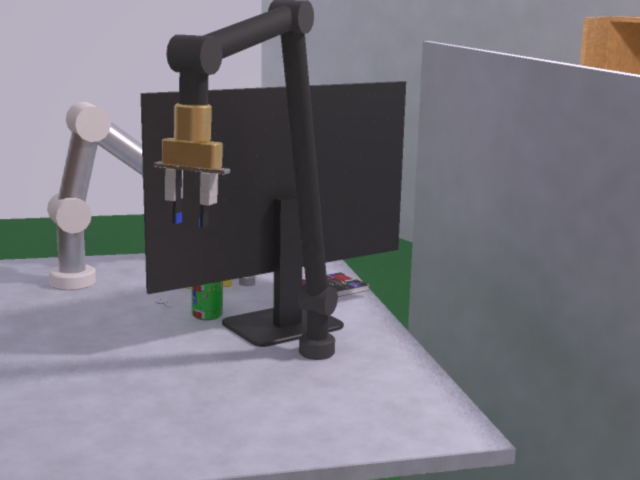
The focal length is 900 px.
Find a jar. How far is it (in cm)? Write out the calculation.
Pixel: (207, 301)
Edge pixels: (191, 301), (222, 301)
Span in pixels = 222 - 191 = 31 px
Physical span ≈ 6.5 cm
Distance = focal length × physical span / span in pixels = 900 × 6.5 / 31 = 188.7 cm
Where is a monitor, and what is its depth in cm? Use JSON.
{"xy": [268, 195], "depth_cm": 180.7}
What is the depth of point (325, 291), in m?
1.71
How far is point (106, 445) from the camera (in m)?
1.39
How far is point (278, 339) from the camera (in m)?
1.81
